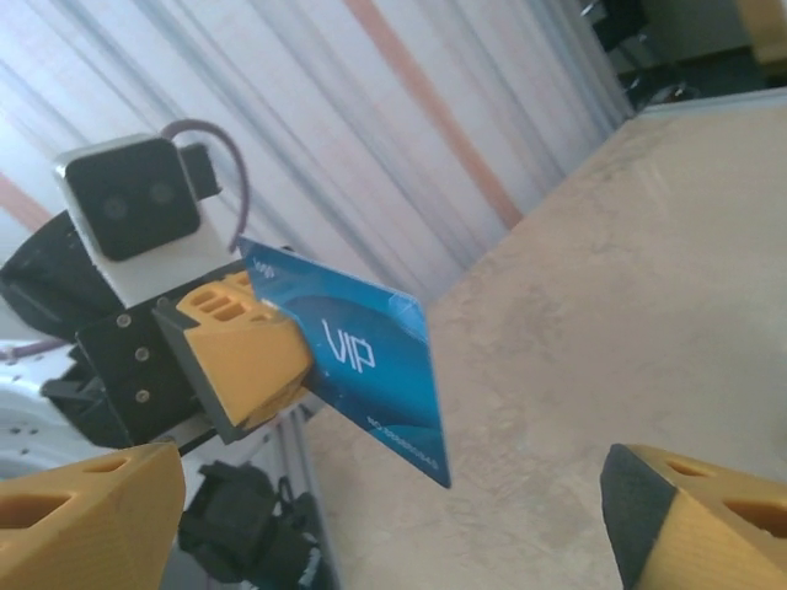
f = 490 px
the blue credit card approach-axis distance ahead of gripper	0.031 m
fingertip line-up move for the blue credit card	0.007 m to the left; 0.013 m up
